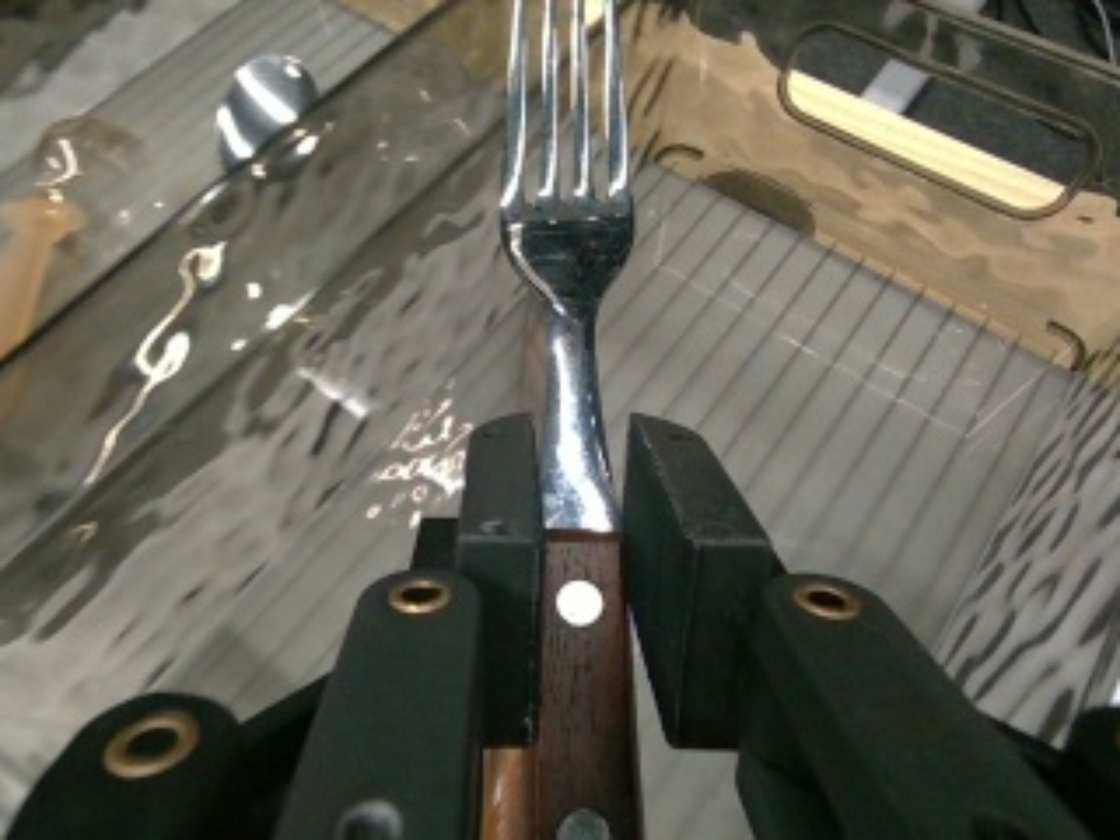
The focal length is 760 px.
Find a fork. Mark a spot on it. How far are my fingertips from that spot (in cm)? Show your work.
Where the fingertips would meet: pixel (563, 464), depth ≈ 11.2 cm
Fork: pixel (561, 218), depth ≈ 13.3 cm
Ahead = object depth - fingertip depth = 13.3 - 11.2 = 2.1 cm
Right of the fingertips ≈ 0.1 cm
Down from the fingertips ≈ -4.2 cm
Straight-line distance = √(ahead² + right² + down²) = √(2.1² + 0.1² + (-4.2)²) = 4.7 cm
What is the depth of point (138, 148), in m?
0.278
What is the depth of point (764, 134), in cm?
24.3
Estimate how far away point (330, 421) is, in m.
0.188
